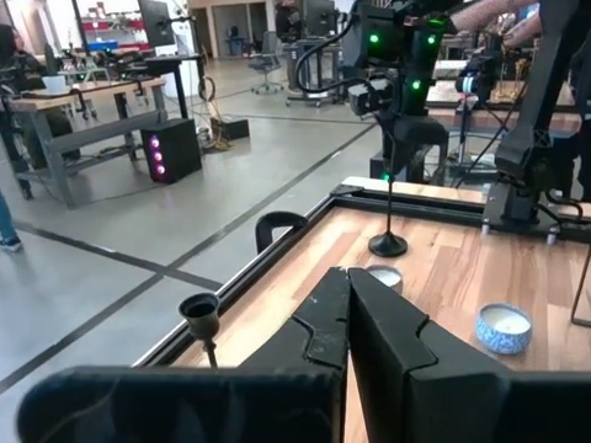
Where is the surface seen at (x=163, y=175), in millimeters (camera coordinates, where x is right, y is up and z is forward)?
(-1237, 432, 3787)

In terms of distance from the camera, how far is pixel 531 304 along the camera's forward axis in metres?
0.54

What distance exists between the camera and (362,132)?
4733 millimetres

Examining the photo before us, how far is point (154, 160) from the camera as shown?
12.301ft

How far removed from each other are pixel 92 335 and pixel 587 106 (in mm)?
2385

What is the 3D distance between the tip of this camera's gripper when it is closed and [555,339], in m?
0.50

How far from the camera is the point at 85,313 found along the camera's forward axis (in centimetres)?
210.0

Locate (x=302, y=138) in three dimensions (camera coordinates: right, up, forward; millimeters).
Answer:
(86, 1003, 4829)

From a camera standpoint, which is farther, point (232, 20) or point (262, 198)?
point (232, 20)

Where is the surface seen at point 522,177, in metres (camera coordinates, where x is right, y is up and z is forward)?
(0.394, 0.076, 0.671)

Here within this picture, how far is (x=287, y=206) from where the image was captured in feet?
10.37

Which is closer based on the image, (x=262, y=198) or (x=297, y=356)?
(x=297, y=356)

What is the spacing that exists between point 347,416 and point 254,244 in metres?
2.25

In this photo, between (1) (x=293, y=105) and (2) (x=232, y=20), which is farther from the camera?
(1) (x=293, y=105)

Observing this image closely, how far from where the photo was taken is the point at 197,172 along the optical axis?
4023mm

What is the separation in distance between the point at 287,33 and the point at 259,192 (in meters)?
2.85

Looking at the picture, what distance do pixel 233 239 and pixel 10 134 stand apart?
2.27 m

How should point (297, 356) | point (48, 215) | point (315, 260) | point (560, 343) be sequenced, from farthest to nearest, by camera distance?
1. point (48, 215)
2. point (315, 260)
3. point (560, 343)
4. point (297, 356)

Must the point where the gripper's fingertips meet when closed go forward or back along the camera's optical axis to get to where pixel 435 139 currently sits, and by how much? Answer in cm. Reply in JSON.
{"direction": "forward", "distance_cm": 42.0}

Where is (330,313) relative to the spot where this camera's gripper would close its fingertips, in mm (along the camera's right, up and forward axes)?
(-8, 2, -31)

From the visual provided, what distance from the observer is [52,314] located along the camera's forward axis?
2.11 meters

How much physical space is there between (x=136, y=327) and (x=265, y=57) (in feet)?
14.69

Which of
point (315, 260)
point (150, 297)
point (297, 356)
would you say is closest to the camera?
point (297, 356)

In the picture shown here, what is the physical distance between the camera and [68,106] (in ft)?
10.96

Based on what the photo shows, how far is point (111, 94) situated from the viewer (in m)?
3.39

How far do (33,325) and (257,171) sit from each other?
7.690 feet

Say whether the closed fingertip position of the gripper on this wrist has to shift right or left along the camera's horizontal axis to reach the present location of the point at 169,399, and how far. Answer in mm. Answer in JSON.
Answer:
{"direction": "left", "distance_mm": 26}
